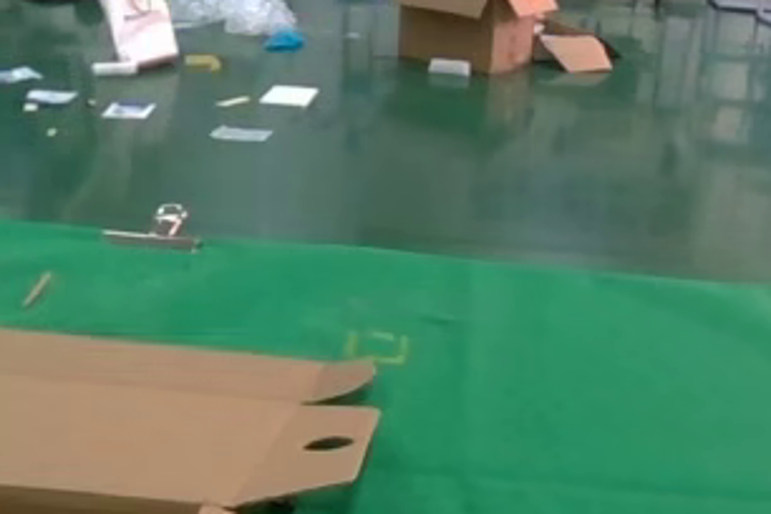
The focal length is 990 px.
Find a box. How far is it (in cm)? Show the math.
Position in the image: (477, 21)
Opposite edges: (399, 16), (534, 28)
Size in the image = sqrt((534 - 399)^2 + (28 - 16)^2) = 136 px
Real size ≈ 58.8 cm
Distance from the camera = focal length * real size / size in the image = 990 * 58.8 / 136 = 428.0 cm
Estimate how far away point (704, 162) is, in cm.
323.8
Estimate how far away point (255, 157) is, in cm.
318.4
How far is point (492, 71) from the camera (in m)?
4.162
